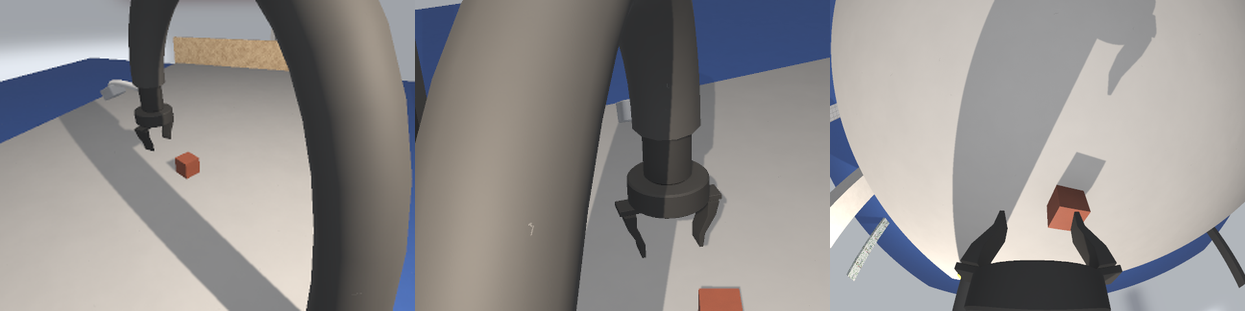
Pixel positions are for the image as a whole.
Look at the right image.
quick check: the cube at (1065, 207) left or right of the tool tip
Answer in JSON. Answer: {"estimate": "right"}
how far till the fingertips are even with the cube at (1065, 207)
Use cm. Answer in JSON. Answer: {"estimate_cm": 4.4}
